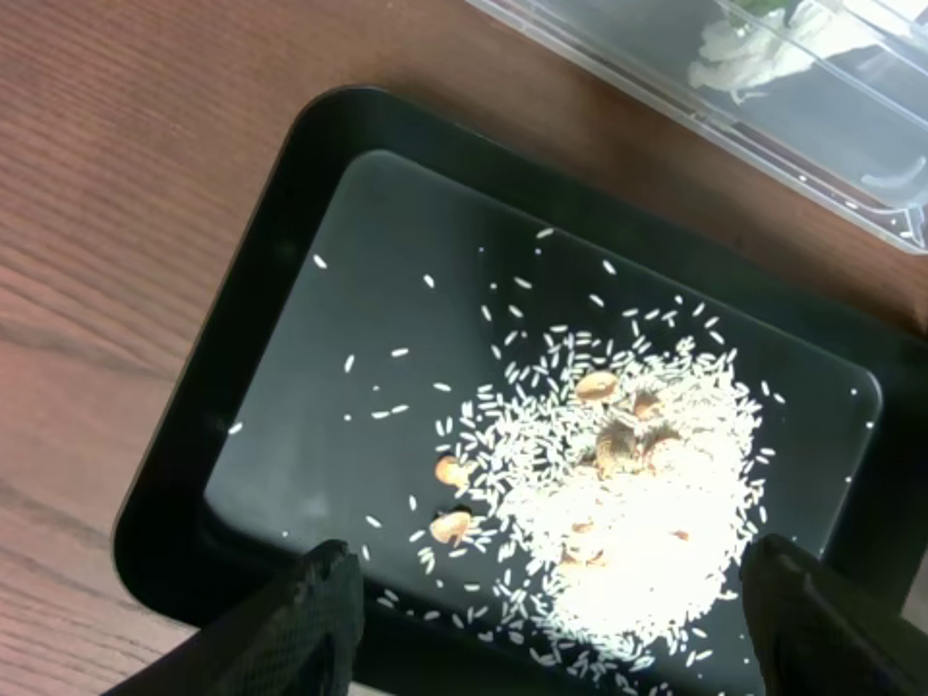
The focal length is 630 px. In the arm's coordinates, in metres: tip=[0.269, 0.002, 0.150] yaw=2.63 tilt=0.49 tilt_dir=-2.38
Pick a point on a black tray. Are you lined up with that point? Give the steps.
Black tray: at (174, 445)
Going straight down, the gripper lands at: (482, 436)
Offset right in the picture ≈ -0.108 m
Offset up in the picture ≈ -0.001 m
Picture right, in the arm's axes = (cos(yaw), sin(yaw)) = (cos(2.63), sin(2.63)) = (-0.872, 0.490)
Picture up, in the arm's axes = (-sin(yaw), cos(yaw)) = (-0.490, -0.872)
Move = offset right · picture right + offset up · picture up = -0.108 · (-0.872, 0.490) + (-0.001) · (-0.490, -0.872) = (0.095, -0.052) m
New position = tip + move = (0.269, 0.002) + (0.095, -0.052) = (0.364, -0.050) m
Length of the move = √(0.095² + (-0.052)²) = 0.108 m
Lined up (within 0.02 m)? 0.108 ≥ 0.02, so no
